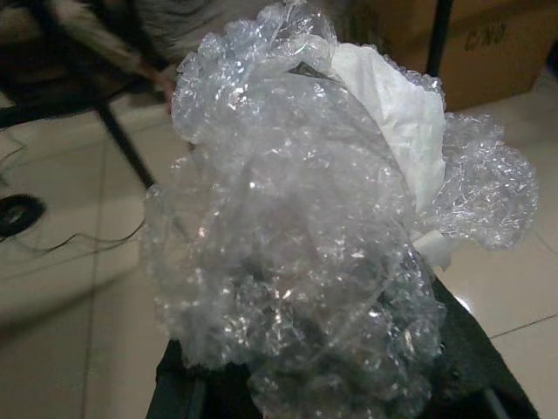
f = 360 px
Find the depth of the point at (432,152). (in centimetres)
Around 9.1 centimetres.
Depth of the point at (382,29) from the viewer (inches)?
41.2 inches or so.
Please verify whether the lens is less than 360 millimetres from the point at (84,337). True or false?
False.
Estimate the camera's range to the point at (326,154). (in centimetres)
7.3 centimetres from the camera.
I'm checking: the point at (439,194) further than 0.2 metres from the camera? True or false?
False.
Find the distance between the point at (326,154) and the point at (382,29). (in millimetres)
Looks like 1137 millimetres.
